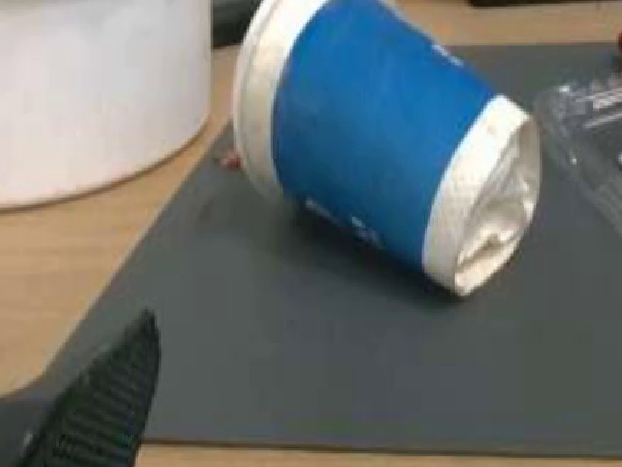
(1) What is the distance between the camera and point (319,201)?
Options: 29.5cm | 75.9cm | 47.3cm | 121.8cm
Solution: 29.5cm
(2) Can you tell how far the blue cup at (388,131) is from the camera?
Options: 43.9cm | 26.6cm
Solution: 26.6cm
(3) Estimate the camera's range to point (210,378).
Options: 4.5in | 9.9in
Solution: 9.9in
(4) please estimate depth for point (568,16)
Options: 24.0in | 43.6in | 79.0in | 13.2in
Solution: 24.0in
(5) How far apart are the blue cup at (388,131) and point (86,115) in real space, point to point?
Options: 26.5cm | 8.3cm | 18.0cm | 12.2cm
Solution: 18.0cm
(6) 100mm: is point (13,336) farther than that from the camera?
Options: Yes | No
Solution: Yes
